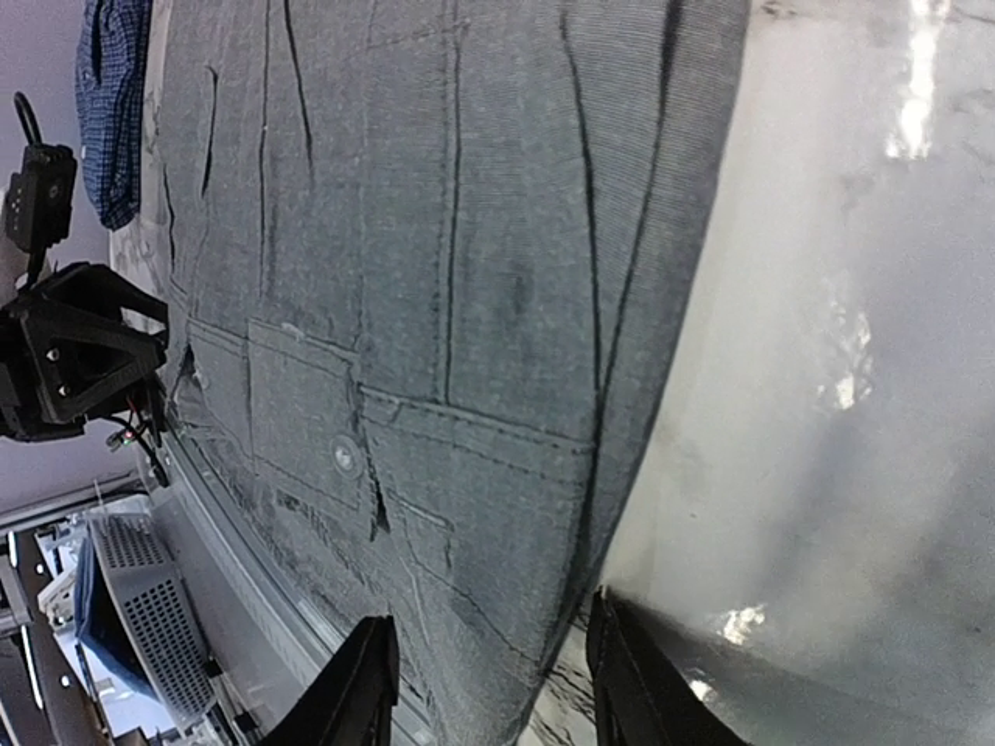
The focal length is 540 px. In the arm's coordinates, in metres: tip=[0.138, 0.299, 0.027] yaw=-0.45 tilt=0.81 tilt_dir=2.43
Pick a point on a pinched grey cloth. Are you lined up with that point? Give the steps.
Pinched grey cloth: at (440, 202)
Spot straight below the gripper: (522, 618)
Offset right in the image ≈ -0.023 m
Offset up in the image ≈ 0.079 m
Image right, in the arm's axes = (cos(yaw), sin(yaw)) = (cos(-0.45), sin(-0.45)) = (0.900, -0.435)
Image up, in the arm's axes = (-sin(yaw), cos(yaw)) = (0.435, 0.900)
Move = offset right × image right + offset up × image up = -0.023 × (0.900, -0.435) + 0.079 × (0.435, 0.900) = (0.014, 0.081) m
Goal = tip + move = (0.138, 0.299) + (0.014, 0.081) = (0.152, 0.380) m
Length of the move = √(0.014² + 0.081²) = 0.082 m
Lined up (within 0.02 m)? 0.082 ≥ 0.02, so no
